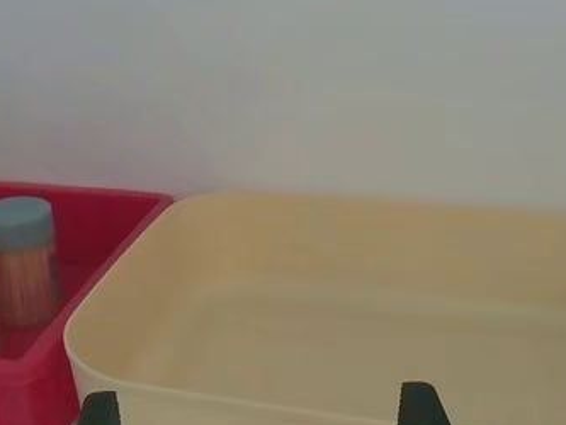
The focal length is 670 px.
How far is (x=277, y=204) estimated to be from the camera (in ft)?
1.580

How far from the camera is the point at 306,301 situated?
1.564 feet

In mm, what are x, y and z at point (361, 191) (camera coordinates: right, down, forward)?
(54, -14, 482)

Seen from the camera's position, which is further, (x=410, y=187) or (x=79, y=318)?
(x=410, y=187)

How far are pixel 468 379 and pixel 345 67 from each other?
0.211 m

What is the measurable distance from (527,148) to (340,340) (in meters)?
0.170

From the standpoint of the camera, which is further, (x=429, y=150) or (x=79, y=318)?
(x=429, y=150)

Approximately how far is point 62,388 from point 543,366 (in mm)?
282

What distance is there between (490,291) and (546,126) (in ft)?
0.369

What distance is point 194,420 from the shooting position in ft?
0.918

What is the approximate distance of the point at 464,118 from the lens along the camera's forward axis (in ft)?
1.459

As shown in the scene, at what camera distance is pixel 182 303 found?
1.517ft

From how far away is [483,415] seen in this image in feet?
1.237

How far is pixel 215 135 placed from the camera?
0.494 meters

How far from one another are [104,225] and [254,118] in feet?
0.465

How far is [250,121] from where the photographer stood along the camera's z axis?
482 millimetres

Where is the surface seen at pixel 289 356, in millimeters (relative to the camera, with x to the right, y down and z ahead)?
(4, 91, 422)

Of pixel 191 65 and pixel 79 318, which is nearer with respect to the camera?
pixel 79 318

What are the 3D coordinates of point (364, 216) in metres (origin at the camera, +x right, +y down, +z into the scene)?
(0.056, 0.004, 0.475)

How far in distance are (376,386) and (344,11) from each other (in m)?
0.232

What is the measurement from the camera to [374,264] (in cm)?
48.0
